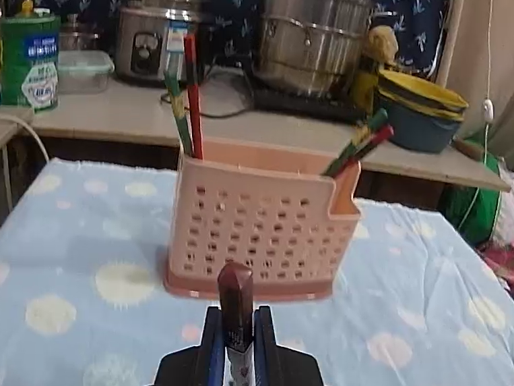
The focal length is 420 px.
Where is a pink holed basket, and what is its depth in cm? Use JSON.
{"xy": [257, 206], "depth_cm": 36.7}
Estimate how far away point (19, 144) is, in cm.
77.0
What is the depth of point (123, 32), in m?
0.917
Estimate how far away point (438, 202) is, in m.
1.037
